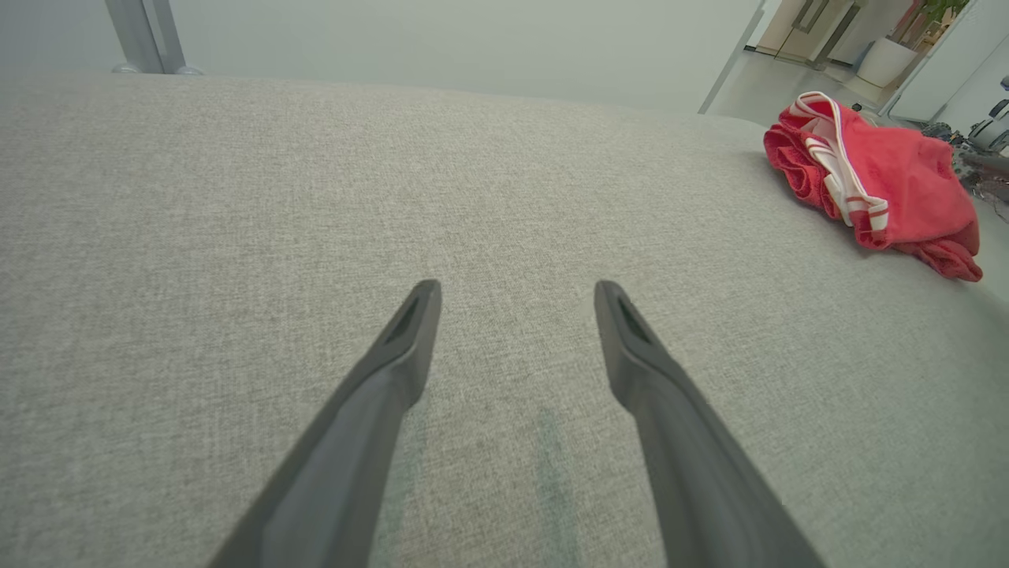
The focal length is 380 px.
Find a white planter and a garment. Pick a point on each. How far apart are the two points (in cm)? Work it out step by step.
White planter: at (887, 57), depth ~ 285.4 cm
Garment: at (867, 172), depth ~ 31.4 cm
Difference across the image ~ 318.1 cm
Depth difference = 285.4 - 31.4 = 254.0 cm
Total distance = sqrt(difference across the image**2 + depth difference**2) = sqrt(318.1**2 + 254.0**2) = 407.1 cm
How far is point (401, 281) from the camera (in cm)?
16.1
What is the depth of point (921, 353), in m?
0.233
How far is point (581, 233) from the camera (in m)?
0.211
